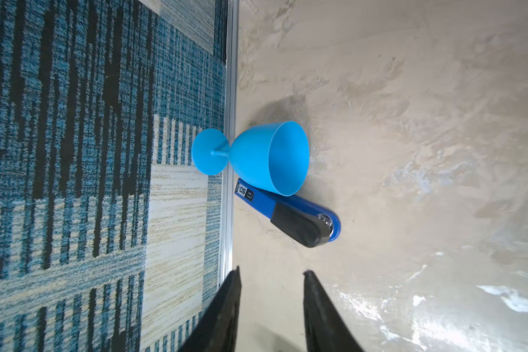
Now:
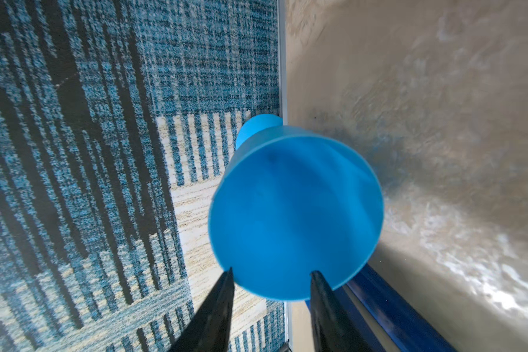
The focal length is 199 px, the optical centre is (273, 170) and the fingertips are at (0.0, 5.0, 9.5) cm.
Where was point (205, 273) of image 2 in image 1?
[160, 246]
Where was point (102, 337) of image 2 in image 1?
[59, 287]
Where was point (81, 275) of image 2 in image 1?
[68, 212]
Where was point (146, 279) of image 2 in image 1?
[115, 234]
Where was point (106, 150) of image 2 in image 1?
[120, 122]
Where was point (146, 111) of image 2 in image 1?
[149, 108]
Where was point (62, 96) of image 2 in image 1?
[106, 83]
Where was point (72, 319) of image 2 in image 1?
[43, 255]
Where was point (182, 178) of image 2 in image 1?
[160, 158]
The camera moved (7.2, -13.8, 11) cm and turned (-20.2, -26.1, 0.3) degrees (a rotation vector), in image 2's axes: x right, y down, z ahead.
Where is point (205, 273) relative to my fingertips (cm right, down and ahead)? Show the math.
In image 1: (160, 246)
Lens distortion: small
With the camera's turn undone = (160, 246) rotated by (20.2, 26.1, -0.3) degrees = (265, 167)
Disparity in y = 167 - 273 = -106 px
Pixels from centre = 167 - 170 = -3 px
Depth = (focal length × move down - pixels from centre × move ahead) / disparity = (199 × (-13.8) - (-3) × 11) / (-106) = (-2746.2 - (-33)) / (-106) = -2713.2 / (-106) = 25.6 cm
Right of the camera ≈ -8.8 cm
Down from the camera ≈ 12.6 cm
From the fingertips = (right, down, depth) - fingertips = (-8.8, 12.6, 25.6) - (0.0, 5.0, 9.5) = (-8.8, 7.6, 16.1) cm
Between the fingers? no
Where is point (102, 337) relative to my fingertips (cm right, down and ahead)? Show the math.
In image 1: (59, 287)
Lens distortion: small
With the camera's turn undone = (59, 287) rotated by (20.2, 26.1, -0.3) degrees = (208, 188)
Disparity in y = 188 - 337 = -149 px
Pixels from centre = 188 - 170 = 18 px
Depth = (focal length × move down - pixels from centre × move ahead) / disparity = (199 × (-13.8) - 18 × 11) / (-149) = (-2746.2 - 198) / (-149) = -2944.2 / (-149) = 19.8 cm
Right of the camera ≈ -17.1 cm
Down from the camera ≈ 15.6 cm
From the fingertips = (right, down, depth) - fingertips = (-17.1, 15.6, 19.8) - (0.0, 5.0, 9.5) = (-17.1, 10.6, 10.3) cm
Between the fingers? no
